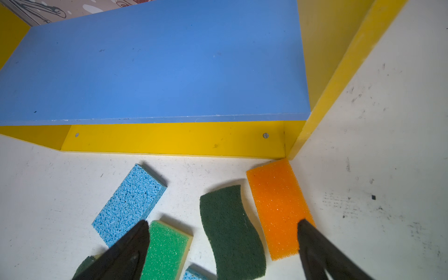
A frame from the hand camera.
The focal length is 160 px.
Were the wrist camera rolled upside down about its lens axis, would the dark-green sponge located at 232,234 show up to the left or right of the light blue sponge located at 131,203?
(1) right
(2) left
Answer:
2
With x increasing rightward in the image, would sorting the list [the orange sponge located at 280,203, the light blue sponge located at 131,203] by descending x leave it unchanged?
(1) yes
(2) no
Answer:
1
